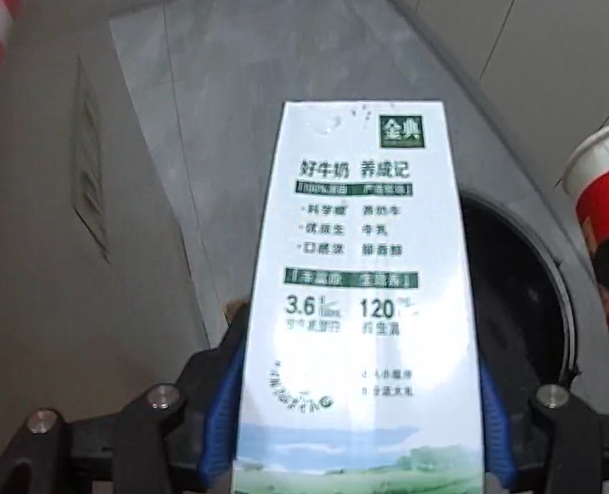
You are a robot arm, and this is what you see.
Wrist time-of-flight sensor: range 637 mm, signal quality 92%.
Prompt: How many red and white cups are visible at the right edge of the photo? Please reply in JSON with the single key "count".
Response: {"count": 1}

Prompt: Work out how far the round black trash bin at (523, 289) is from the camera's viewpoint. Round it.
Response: Close to 35 cm.

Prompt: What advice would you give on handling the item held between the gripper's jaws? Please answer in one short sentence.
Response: Hold it firmly but gently so that its sides are not crushed.

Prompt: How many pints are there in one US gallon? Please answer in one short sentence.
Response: There are eight US pints in one US gallon.

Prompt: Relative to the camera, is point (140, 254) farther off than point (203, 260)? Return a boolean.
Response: false

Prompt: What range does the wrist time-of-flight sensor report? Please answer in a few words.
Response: 637 mm

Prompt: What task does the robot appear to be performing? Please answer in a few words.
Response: Gripping and moving a carton

